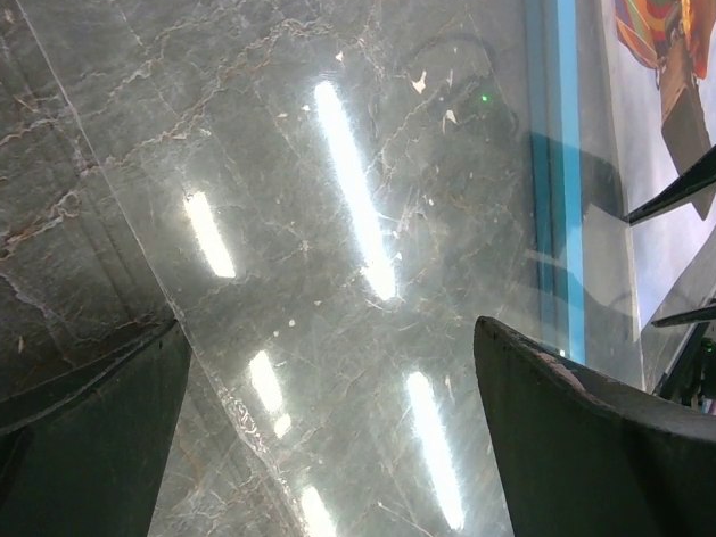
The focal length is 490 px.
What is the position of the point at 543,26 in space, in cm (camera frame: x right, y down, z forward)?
(9.9, -13.0, 26.7)

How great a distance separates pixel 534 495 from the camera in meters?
0.105

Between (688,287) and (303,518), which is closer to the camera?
(303,518)

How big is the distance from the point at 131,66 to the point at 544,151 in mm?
227

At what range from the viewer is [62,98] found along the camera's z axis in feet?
0.402

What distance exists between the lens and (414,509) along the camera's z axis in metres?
0.240

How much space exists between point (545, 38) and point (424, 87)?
0.094 metres

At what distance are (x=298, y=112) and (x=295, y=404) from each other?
0.107 metres

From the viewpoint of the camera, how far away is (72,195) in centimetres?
12.6

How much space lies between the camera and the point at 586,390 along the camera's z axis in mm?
90

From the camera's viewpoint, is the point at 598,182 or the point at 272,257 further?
the point at 598,182

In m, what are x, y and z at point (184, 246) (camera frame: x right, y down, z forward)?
(-0.053, -0.007, 0.149)

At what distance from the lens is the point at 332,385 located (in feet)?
0.642

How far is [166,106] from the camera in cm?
14.1

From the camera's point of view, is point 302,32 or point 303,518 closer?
point 302,32

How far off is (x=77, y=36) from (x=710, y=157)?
0.333 meters

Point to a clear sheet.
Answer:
(358, 279)

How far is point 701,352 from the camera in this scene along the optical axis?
543 mm
